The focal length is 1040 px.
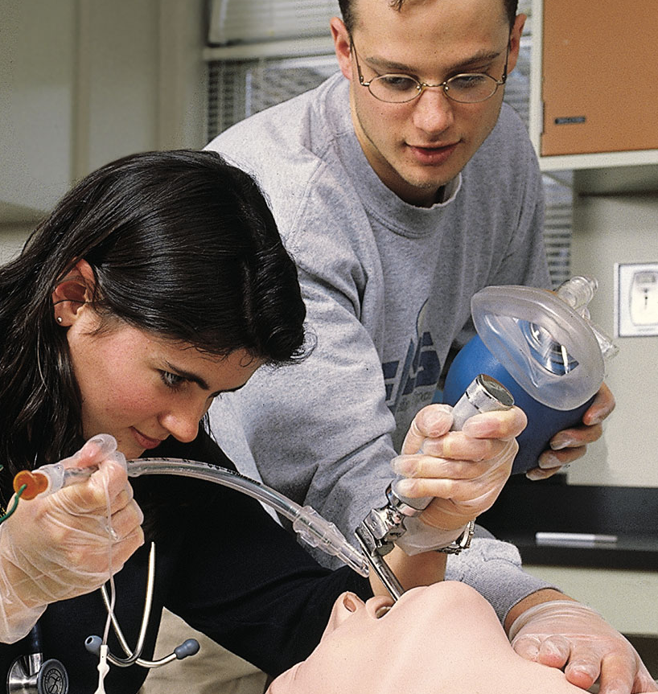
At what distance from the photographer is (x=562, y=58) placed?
2458mm

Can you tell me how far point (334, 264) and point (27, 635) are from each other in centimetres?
63

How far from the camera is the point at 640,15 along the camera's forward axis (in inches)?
94.0

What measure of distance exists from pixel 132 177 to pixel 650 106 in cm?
160

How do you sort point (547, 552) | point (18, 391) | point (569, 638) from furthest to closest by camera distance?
point (547, 552)
point (18, 391)
point (569, 638)

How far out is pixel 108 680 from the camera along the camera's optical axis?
1263 millimetres

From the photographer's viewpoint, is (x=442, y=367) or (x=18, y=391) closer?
(x=18, y=391)

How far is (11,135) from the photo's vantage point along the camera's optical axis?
2.75 metres

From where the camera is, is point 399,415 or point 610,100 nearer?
point 399,415

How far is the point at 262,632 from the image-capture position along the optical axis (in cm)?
135

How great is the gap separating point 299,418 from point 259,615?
0.85 ft

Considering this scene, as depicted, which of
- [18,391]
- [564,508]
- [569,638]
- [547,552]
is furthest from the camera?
[564,508]

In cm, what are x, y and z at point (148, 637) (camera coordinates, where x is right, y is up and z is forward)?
(-23, -37, 134)

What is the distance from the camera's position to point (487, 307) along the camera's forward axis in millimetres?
1131

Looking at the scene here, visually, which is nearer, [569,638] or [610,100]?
[569,638]

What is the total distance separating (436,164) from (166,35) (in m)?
2.09

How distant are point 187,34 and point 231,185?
7.64 feet

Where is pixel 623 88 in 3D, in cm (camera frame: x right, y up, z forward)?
(68, 60, 241)

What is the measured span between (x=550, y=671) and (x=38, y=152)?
240 centimetres

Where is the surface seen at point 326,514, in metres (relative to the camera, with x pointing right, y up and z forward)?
(0.00, -0.21, 1.34)

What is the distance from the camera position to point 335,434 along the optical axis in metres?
1.35

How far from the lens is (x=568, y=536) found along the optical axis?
244cm

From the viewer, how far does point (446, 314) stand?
67.6 inches
